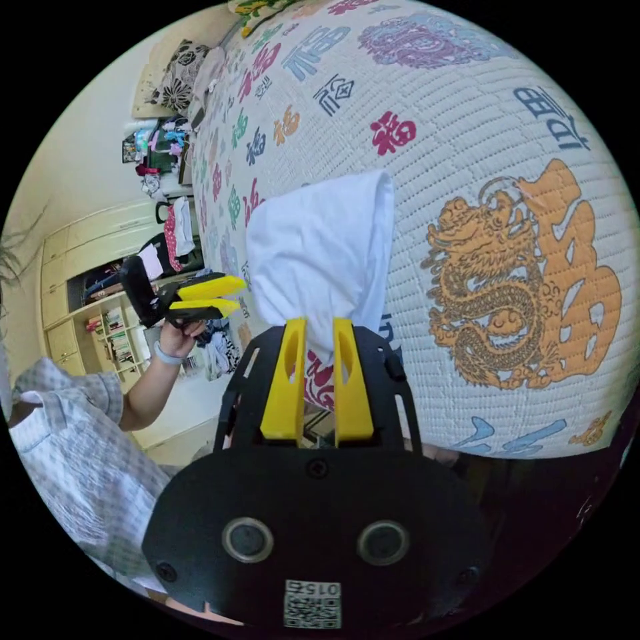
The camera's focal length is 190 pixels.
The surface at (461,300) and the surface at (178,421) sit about 321.5 cm from each other.
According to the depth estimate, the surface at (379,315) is 17.0 cm from the camera.
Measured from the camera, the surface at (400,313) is 15.7 cm away.
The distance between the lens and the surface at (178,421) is 204.8 cm.
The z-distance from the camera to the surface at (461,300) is 11.4 cm.
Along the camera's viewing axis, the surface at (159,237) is 124.0 cm out.
